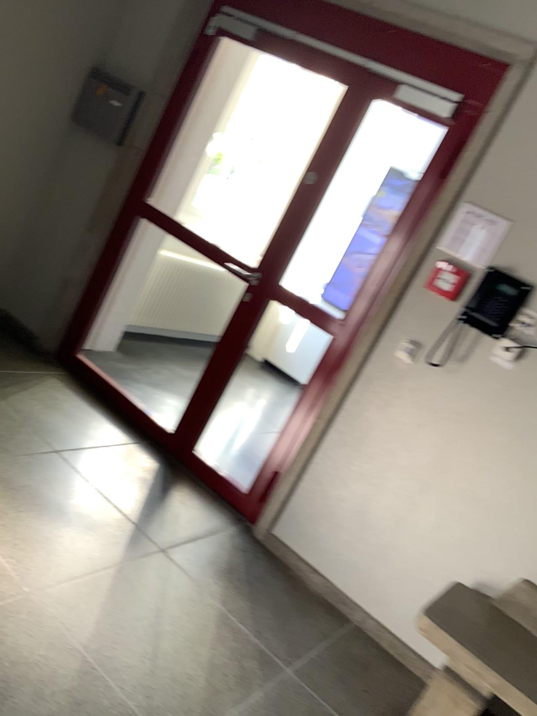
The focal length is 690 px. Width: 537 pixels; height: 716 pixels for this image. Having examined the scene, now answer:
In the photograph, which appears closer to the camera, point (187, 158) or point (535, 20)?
point (535, 20)

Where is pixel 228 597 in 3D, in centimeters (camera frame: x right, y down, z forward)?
(-16, 96, 275)

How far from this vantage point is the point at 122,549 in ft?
8.84

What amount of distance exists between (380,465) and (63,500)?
1.35 metres

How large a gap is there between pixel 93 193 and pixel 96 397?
3.94ft

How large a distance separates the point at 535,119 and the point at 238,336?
1666 millimetres

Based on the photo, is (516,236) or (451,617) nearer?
(451,617)

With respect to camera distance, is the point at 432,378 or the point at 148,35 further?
the point at 148,35

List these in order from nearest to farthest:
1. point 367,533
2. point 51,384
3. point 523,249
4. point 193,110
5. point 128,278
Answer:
point 523,249, point 367,533, point 51,384, point 193,110, point 128,278

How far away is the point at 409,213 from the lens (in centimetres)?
308

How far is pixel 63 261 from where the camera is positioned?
417cm

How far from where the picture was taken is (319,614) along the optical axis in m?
2.96

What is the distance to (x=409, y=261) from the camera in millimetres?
3035

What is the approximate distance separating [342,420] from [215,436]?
4.86 feet

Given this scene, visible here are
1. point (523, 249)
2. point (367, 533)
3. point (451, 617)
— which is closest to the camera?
point (451, 617)

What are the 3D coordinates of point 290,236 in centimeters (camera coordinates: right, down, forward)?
(11, -60, 339)

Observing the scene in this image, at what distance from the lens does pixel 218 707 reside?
217cm

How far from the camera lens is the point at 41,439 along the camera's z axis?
10.4ft

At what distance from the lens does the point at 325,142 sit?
3311mm

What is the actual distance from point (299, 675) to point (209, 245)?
7.30 feet

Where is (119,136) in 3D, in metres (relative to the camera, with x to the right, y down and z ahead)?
(-0.84, -1.25, 3.89)

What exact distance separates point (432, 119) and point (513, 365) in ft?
3.72

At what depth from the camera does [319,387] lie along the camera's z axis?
3.28m
